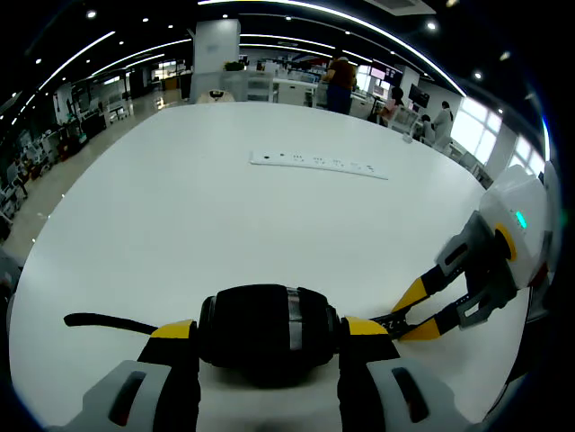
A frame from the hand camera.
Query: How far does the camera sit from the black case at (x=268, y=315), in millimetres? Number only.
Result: 78
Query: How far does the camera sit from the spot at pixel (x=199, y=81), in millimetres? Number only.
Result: 1035
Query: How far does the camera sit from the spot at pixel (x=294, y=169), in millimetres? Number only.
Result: 321
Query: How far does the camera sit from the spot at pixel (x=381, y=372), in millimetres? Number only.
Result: 50
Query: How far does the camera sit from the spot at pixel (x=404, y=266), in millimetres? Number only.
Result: 204
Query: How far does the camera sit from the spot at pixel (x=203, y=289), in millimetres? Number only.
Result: 164
